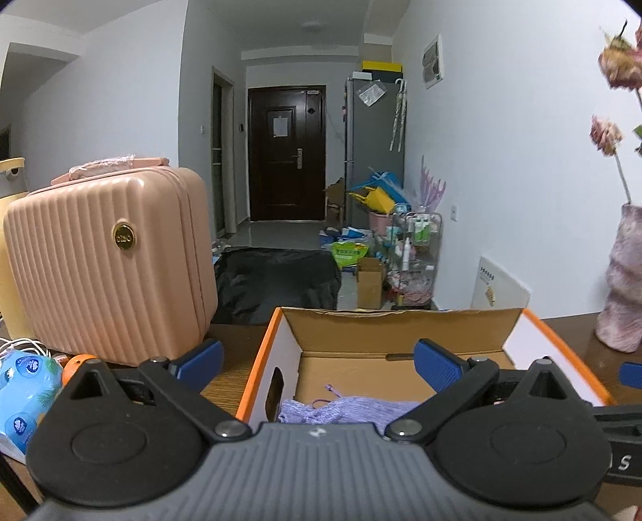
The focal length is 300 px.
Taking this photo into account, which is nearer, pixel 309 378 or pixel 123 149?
pixel 309 378

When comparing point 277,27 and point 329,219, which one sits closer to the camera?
point 277,27

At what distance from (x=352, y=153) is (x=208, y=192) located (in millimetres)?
1602

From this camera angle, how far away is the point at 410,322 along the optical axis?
1.140ft

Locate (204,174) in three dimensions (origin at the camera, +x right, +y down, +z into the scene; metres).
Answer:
(-1.206, -0.979, 2.866)

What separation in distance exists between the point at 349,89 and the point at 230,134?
5.907 ft

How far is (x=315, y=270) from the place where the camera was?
1.083 metres

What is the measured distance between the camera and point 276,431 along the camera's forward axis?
2.28 inches

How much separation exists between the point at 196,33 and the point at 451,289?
307.7 cm

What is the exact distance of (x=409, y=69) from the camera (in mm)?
2202

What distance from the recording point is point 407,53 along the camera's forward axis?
216.4cm

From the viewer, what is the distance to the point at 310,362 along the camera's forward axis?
1.173 feet

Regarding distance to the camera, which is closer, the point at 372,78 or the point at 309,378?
the point at 309,378

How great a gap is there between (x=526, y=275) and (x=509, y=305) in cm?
14.8

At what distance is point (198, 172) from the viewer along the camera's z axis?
269.9 centimetres

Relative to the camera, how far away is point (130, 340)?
28.8 cm

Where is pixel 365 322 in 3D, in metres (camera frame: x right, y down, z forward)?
(0.055, 0.065, 0.351)

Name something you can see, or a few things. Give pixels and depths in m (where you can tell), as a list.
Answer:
- orange (76, 361)
- pink ribbed suitcase (108, 261): 0.253 m
- blue tissue pack (24, 389)
